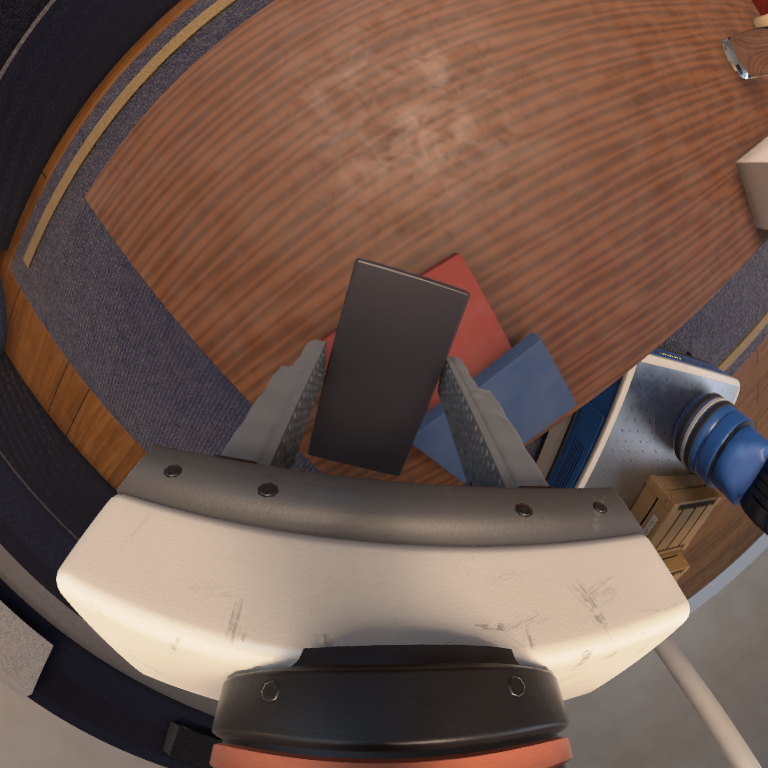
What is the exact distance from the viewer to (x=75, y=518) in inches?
33.86

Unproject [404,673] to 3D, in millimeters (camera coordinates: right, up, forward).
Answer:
(2, -35, 31)

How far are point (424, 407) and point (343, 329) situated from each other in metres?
0.068

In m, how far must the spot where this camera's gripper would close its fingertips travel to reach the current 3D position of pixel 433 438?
0.237

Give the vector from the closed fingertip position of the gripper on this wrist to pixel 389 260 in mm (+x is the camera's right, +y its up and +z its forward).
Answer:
(7, 131, 172)

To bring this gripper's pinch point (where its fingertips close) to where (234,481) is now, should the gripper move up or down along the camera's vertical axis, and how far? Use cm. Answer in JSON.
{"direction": "down", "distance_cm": 3.2}

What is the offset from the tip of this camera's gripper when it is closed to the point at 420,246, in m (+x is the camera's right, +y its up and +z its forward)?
(0.042, 0.147, 0.165)

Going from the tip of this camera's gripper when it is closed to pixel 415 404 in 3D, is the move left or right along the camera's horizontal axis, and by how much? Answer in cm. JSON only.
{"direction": "right", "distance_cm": 1.9}

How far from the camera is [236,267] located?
0.378 m

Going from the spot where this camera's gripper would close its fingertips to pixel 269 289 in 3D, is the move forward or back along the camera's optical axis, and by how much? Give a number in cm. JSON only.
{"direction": "forward", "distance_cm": 18.3}

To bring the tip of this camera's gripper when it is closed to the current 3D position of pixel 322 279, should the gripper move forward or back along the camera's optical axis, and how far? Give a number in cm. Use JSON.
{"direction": "forward", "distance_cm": 18.0}

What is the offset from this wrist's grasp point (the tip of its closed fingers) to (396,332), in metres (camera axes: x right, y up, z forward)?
(0.007, 0.018, -0.019)

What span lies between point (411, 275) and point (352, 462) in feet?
0.410

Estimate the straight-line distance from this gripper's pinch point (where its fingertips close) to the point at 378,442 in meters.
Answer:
0.049

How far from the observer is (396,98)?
298 mm

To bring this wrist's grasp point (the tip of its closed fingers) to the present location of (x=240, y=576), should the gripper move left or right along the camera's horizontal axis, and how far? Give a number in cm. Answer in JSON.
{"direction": "left", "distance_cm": 2.4}

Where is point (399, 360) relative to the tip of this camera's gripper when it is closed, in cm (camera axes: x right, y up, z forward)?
(0.9, 0.3, -1.2)

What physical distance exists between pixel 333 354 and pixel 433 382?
60mm

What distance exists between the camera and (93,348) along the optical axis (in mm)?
846

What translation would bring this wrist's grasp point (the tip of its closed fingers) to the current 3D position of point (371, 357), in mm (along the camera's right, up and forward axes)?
(-7, 4, -13)
